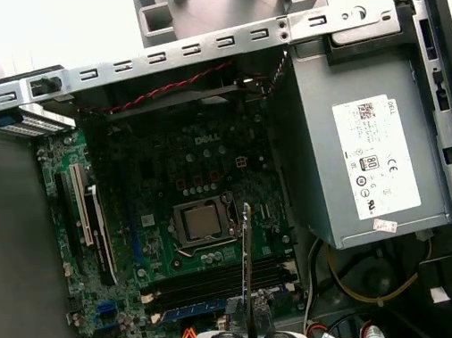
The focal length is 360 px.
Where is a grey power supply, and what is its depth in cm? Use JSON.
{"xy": [365, 184], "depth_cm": 23.3}
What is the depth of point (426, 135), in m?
0.233
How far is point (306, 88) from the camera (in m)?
0.235
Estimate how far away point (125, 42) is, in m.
0.392
